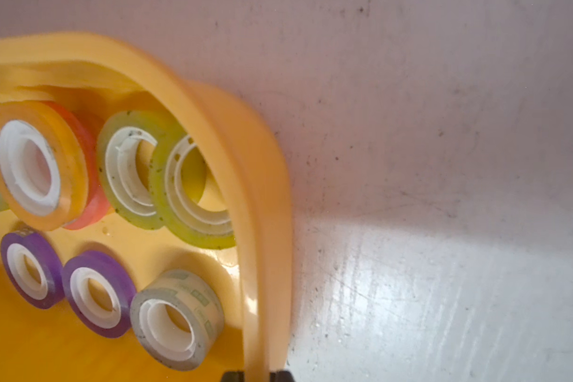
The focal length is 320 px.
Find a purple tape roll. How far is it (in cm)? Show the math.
Pixel: (92, 266)
Endpoints: (74, 257), (128, 329)
Apparent span = sqrt((128 - 74)^2 + (329 - 257)^2) = 90 px
Real span: about 4.8 cm
Distance = focal length * real span / apparent span = 320 * 4.8 / 90 = 17.1 cm
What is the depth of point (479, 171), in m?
0.11
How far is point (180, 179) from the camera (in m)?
0.13
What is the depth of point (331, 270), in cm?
13.9
